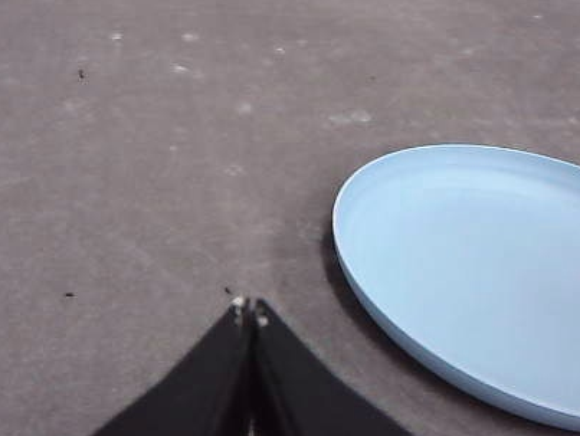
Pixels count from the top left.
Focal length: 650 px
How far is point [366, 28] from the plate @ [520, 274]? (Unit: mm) about 375 mm
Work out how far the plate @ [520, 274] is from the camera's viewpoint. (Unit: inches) about 13.7 in
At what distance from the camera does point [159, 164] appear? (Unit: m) about 0.398 m
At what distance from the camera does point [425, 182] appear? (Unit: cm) about 39.8 cm
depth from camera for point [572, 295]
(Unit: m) about 0.340 m
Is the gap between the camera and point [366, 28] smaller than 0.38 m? no
